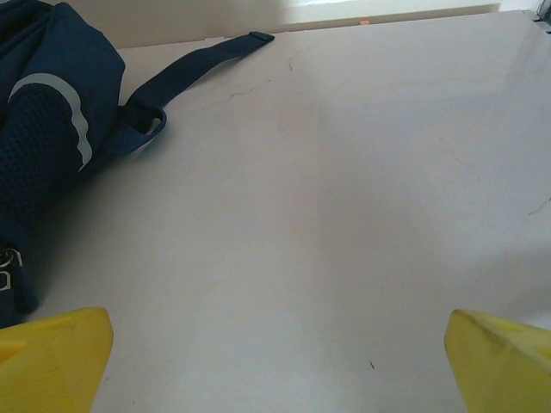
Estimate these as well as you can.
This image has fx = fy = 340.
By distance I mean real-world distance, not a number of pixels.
Based on this photo, what's the distance between the point at <517, 257> and the point at <418, 162>?
Straight line: 0.084 m.

Based on this photo, what's the distance between the long strap at <194, 69> and the point at <312, 298>?
Straight line: 0.243 m.

Based on this photo, what's the distance between the point at <194, 104> and the point at <162, 316>?
Straight line: 0.193 m.

Based on this photo, what's the distance between the point at <533, 29> and the point at <433, 59>?
Straight line: 0.120 m.

Tell me the distance from the camera to the long strap at <194, 69>.
0.313 m.

Find which of the point at <194, 104> and the point at <312, 298> lies farther from the camera.
It would be the point at <194, 104>.

the point at <433, 59> or the point at <162, 316> nearer to camera
The point at <162, 316> is nearer the lens.

